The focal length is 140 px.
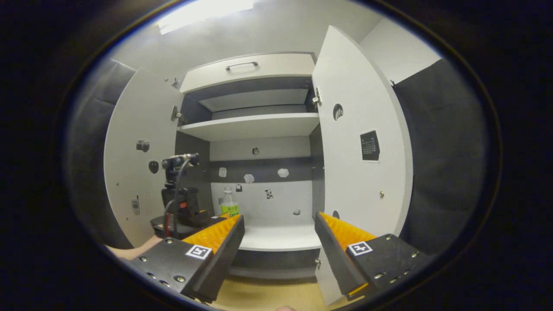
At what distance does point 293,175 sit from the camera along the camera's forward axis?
593 millimetres

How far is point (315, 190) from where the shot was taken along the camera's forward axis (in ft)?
1.71

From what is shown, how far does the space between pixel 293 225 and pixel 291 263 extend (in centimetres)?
21.2

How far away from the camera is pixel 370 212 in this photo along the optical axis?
0.14 m

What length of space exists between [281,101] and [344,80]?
44.4 centimetres

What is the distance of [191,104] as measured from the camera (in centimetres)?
43.9

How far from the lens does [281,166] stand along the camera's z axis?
1.965 feet

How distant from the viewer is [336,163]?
0.855 ft

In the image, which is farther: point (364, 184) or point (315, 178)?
point (315, 178)

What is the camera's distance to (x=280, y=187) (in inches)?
23.44

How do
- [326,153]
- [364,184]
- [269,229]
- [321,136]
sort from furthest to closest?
[269,229] → [321,136] → [326,153] → [364,184]

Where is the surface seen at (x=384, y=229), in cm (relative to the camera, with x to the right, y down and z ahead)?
(11.7, 8.8, 9.9)

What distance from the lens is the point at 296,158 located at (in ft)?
1.95

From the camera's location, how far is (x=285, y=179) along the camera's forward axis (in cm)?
59.5

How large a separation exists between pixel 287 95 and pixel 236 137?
11.87 inches

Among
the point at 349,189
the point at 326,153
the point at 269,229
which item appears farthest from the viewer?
the point at 269,229

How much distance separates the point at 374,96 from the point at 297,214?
59.7 cm

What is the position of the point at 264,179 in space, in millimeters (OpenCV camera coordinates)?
(-57, 101, 602)

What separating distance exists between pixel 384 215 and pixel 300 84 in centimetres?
49.5

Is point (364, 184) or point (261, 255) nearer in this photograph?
point (364, 184)

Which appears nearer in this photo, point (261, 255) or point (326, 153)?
point (326, 153)

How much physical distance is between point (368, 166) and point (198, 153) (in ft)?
1.94

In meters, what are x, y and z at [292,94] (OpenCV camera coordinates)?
(0.063, -0.302, 0.519)
